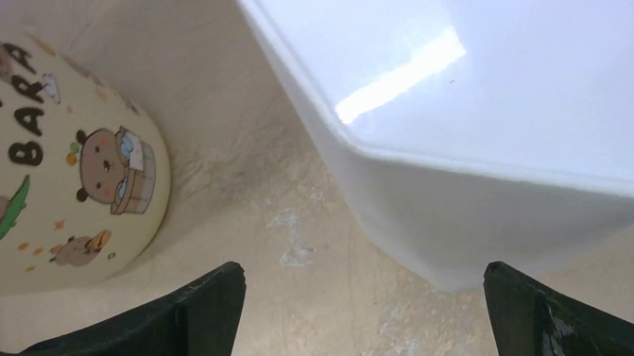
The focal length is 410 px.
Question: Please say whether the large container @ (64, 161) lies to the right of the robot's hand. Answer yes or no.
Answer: no

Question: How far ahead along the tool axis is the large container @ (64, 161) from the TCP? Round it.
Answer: Still 0.13 metres.

